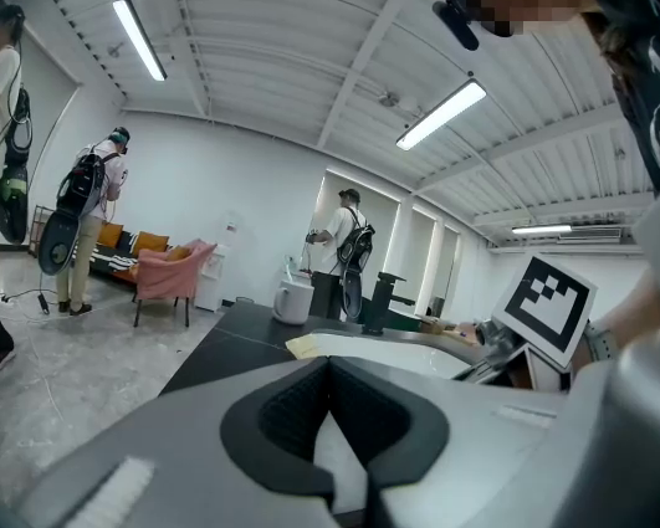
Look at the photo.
Q: Camera distance of pixel column 220, row 219? Measure in metres. Digits only.
A: 2.35
Q: Along the viewing direction, how far away is pixel column 313, row 100? Measure in metres. Digits only.
A: 1.91
Q: What's the camera's distance to pixel column 167, row 184? Measure in metres. Digits only.
A: 2.15
Q: Nearer to camera: pixel column 394, row 213, or pixel column 312, row 150?
A: pixel column 312, row 150
Q: Tell me how far it is between pixel column 482, row 155 and pixel column 394, row 213. Measure in metres. Digits only.
A: 1.81
Q: Is pixel column 482, row 155 in front of pixel column 312, row 144, as seen from the camera? True or false?
A: true
